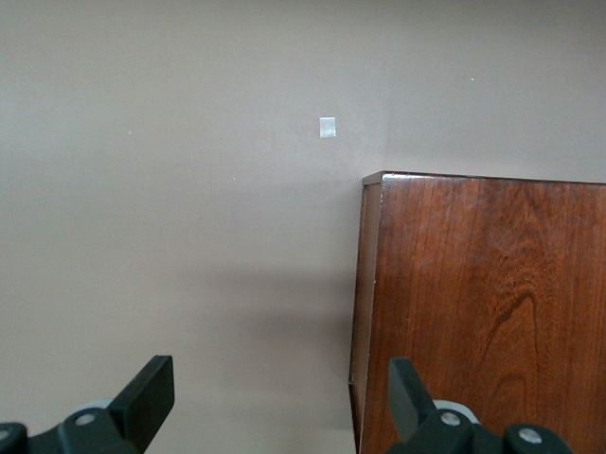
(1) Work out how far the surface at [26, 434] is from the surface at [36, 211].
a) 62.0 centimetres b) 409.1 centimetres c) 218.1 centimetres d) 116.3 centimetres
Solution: a
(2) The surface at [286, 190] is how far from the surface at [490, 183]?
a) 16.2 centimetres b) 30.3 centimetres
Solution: b
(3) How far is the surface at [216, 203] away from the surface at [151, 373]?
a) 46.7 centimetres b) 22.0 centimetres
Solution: a
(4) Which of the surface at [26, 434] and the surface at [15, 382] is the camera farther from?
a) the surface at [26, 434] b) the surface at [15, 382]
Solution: b
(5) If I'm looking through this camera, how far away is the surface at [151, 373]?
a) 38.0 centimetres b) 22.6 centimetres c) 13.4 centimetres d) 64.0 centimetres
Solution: c
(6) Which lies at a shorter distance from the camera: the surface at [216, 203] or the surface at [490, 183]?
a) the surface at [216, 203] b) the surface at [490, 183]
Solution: b
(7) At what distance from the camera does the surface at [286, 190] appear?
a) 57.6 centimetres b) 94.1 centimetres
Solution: a
